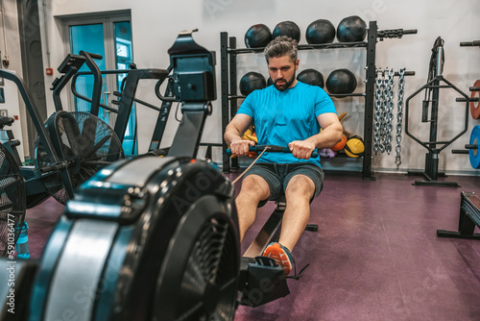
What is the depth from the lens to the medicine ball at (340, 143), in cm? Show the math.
Edge pixels: (347, 134), (334, 151)
Actual span across the view ≈ 26.6 cm
Span in the image = sqrt((347 - 334)^2 + (151 - 134)^2) = 21 px
Focal length ≈ 360 px
Distance = focal length * actual span / span in the image = 360 * 26.6 / 21 = 456.0 cm
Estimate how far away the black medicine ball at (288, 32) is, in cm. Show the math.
Edge pixels: (272, 32), (300, 32)
Actual span across the view ≈ 34.1 cm
Span in the image = 300 - 272 = 28 px
Distance = focal length * actual span / span in the image = 360 * 34.1 / 28 = 438.4 cm
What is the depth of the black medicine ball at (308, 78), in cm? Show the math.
Edge pixels: (296, 76), (324, 84)
Actual span across the view ≈ 33.7 cm
Span in the image = sqrt((324 - 296)^2 + (84 - 76)^2) = 29 px
Distance = focal length * actual span / span in the image = 360 * 33.7 / 29 = 418.3 cm
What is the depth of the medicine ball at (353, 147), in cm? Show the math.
Edge pixels: (354, 135), (354, 157)
Actual span across the view ≈ 27.5 cm
Span in the image = 157 - 135 = 22 px
Distance = focal length * actual span / span in the image = 360 * 27.5 / 22 = 450.0 cm
